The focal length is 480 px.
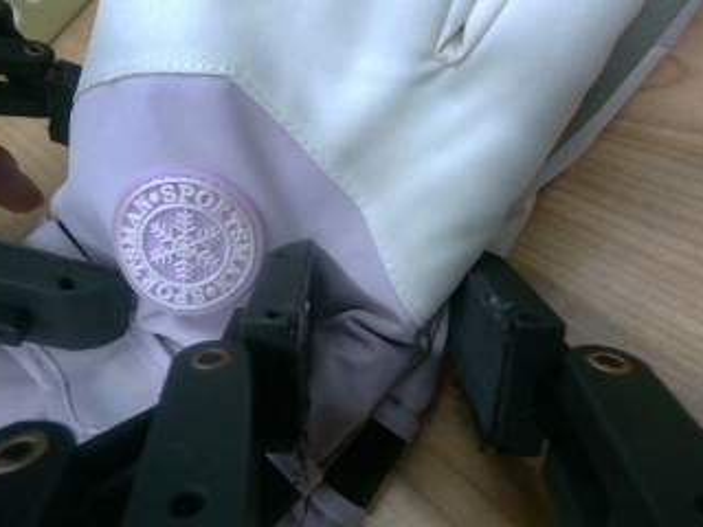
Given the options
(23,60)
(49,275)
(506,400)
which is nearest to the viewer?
(506,400)

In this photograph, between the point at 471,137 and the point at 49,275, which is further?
the point at 49,275

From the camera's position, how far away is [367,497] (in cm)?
9.8

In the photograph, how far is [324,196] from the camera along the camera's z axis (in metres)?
0.087

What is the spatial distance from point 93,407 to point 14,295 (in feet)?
0.100

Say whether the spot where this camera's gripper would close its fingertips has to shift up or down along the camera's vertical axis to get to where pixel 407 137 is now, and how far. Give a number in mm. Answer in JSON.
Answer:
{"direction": "up", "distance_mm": 28}

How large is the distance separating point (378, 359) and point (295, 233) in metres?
0.028

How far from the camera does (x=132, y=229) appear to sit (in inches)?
3.43

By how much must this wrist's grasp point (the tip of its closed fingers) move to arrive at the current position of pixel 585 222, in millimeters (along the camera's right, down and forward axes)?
(51, -16, 2)

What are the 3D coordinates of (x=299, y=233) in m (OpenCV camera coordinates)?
(-0.010, -0.006, 0.090)

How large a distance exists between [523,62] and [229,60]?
0.049 metres

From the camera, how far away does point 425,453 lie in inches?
4.18

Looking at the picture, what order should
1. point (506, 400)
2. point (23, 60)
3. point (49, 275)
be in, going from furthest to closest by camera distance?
point (23, 60), point (49, 275), point (506, 400)

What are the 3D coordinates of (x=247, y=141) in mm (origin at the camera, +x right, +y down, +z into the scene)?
(-18, -21, 83)

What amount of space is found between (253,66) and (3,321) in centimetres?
7.3

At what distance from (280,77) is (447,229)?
39mm

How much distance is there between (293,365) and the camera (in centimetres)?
7.0

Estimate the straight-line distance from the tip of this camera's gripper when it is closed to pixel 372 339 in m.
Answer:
0.028

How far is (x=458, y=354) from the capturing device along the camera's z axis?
3.50 inches

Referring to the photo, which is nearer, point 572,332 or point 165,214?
point 165,214

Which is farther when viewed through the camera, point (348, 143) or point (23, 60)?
point (23, 60)

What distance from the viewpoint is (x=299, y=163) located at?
0.280 ft

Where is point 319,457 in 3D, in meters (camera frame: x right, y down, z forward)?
(-0.006, 0.034, 0.083)

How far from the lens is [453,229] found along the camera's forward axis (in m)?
0.083

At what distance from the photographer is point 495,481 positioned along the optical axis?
0.328 ft

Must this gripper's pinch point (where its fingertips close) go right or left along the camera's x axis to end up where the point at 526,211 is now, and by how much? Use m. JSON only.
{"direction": "right", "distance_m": 0.038}

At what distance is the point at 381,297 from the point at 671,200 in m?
0.074
